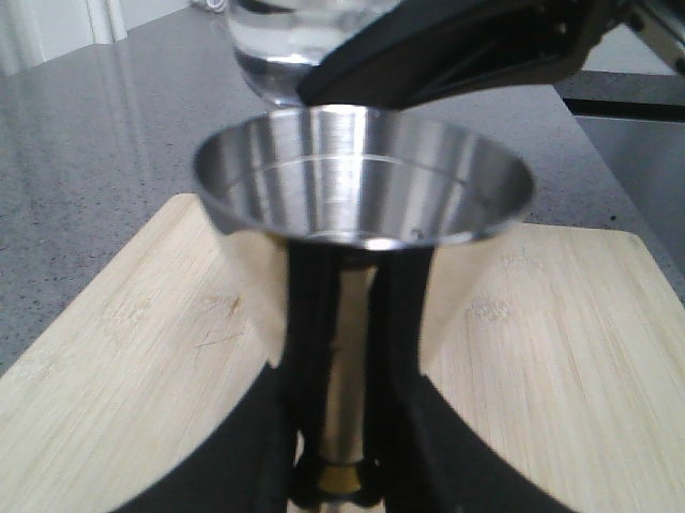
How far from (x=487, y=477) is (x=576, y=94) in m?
0.74

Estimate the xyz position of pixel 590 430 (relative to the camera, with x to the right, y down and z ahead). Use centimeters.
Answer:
(8.6, 6.8, 18.6)

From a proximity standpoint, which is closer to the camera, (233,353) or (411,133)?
(411,133)

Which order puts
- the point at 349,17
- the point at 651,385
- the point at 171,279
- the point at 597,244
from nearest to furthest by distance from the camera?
the point at 349,17 → the point at 651,385 → the point at 171,279 → the point at 597,244

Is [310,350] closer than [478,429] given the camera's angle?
Yes

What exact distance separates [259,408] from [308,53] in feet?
0.30

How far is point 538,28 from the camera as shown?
5.30 inches

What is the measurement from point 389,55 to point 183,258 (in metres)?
0.19

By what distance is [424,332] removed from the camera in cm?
7.0

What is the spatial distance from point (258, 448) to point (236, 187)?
40mm

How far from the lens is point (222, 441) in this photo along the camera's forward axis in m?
0.07

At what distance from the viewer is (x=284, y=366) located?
3.00 inches

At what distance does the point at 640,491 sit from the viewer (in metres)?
0.17

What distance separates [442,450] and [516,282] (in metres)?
0.20

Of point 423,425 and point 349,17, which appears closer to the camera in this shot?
point 423,425

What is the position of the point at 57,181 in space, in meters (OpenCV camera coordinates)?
(-0.207, -0.039, 0.386)

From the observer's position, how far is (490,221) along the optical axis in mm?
83

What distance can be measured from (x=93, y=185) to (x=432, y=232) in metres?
0.35

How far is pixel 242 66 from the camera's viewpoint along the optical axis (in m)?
0.15

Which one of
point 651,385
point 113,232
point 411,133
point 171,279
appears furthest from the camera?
point 113,232

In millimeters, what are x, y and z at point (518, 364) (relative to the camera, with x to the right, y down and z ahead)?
(70, 52, 212)

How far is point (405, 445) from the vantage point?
8.0cm

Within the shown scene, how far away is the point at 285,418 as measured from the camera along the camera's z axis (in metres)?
0.08
